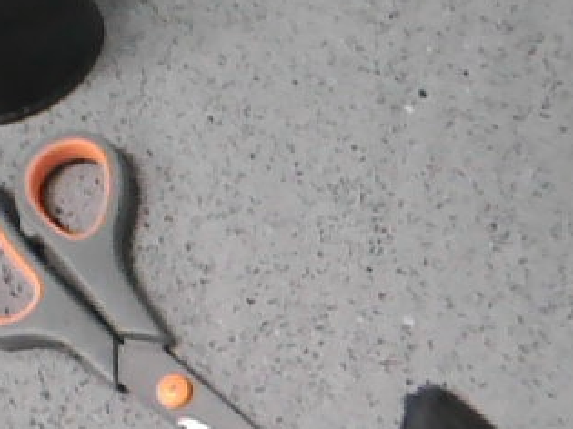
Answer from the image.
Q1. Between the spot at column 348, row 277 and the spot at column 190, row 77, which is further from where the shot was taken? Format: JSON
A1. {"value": "spot at column 190, row 77"}

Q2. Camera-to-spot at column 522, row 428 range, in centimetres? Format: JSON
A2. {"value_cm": 24.9}

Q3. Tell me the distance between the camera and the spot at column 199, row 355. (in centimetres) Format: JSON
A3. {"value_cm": 27.2}

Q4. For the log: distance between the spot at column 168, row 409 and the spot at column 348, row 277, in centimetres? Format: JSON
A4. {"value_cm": 7.0}

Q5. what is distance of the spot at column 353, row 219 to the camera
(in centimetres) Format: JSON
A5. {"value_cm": 29.4}

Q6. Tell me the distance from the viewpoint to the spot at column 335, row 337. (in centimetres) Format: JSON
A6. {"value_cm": 27.0}

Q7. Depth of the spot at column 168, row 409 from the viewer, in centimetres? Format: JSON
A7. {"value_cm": 25.6}

